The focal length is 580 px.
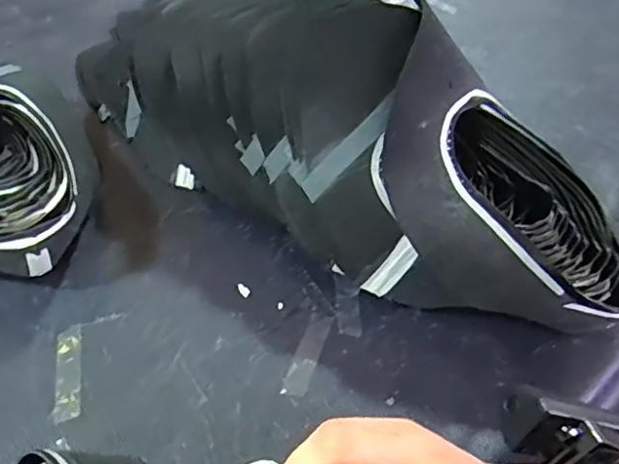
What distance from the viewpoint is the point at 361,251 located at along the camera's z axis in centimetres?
39.0

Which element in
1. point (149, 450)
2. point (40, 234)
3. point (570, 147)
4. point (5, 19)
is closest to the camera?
point (149, 450)

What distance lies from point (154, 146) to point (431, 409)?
32.8cm

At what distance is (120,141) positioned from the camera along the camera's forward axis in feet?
1.73

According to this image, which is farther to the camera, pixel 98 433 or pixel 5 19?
pixel 5 19

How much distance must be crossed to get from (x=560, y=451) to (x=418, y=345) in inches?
4.90

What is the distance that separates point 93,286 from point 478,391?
283 millimetres

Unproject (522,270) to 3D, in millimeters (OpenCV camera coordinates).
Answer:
(131, 24, 358)

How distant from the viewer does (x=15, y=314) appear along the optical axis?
0.41 m

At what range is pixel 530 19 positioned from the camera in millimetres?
681

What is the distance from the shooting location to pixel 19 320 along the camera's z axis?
15.88 inches

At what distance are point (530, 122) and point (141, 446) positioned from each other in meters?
0.47

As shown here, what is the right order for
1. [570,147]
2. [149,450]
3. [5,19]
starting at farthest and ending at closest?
[5,19], [570,147], [149,450]

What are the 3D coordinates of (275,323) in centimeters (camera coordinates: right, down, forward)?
(-2.4, 6.5, 41.0)

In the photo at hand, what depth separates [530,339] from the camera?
40.3 centimetres

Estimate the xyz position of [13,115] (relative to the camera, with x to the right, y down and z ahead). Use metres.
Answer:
(-0.230, -0.090, 0.454)

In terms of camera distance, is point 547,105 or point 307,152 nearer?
point 307,152

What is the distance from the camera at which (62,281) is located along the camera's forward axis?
429 millimetres

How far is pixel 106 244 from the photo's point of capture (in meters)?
0.45

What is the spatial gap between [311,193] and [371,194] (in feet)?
0.13

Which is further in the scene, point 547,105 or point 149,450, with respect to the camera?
point 547,105

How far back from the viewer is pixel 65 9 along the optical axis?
64.5cm
